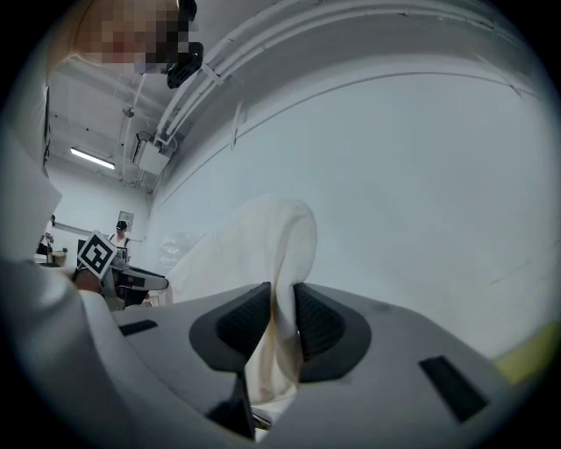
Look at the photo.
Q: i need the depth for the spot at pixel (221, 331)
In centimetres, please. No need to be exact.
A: Close to 5 cm.
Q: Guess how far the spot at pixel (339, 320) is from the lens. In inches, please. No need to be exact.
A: It's about 2 in away.
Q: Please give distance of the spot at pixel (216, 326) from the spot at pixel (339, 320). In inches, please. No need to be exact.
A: Estimated: 2 in.
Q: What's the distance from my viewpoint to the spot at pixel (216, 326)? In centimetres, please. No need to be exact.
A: Somewhere near 5 cm.
